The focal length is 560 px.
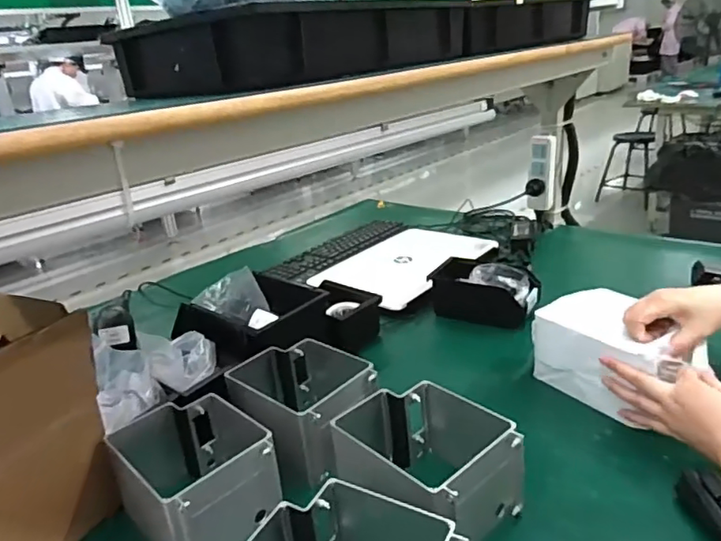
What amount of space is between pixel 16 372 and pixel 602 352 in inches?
25.28

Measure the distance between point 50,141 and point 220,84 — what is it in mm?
219

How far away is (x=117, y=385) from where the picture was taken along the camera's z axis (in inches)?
29.08

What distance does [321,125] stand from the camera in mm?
604

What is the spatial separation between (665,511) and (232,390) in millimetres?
496

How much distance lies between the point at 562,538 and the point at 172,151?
0.523m

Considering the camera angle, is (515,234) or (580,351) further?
(515,234)

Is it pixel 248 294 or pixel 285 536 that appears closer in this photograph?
pixel 285 536

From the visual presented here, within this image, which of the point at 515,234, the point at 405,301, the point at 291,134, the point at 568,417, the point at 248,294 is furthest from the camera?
the point at 515,234

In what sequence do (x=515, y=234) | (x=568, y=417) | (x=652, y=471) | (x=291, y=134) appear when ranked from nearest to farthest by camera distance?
1. (x=291, y=134)
2. (x=652, y=471)
3. (x=568, y=417)
4. (x=515, y=234)

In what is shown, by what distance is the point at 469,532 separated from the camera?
0.573 metres

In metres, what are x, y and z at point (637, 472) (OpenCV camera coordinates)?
(0.303, 0.221, 0.637)

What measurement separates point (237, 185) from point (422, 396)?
323mm

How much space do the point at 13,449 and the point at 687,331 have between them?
0.741 metres

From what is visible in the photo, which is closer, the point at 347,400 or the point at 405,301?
the point at 347,400

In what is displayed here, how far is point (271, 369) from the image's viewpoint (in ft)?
2.481

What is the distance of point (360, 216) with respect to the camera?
61.62 inches

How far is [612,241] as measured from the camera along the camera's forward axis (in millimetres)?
1337

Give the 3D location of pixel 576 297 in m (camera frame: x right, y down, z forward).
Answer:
(0.304, 0.037, 0.806)

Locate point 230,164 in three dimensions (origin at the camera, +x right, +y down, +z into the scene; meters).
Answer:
(-0.127, -0.103, 0.530)

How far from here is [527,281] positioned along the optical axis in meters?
0.983

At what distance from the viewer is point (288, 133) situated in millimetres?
574

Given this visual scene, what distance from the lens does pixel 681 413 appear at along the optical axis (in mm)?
628
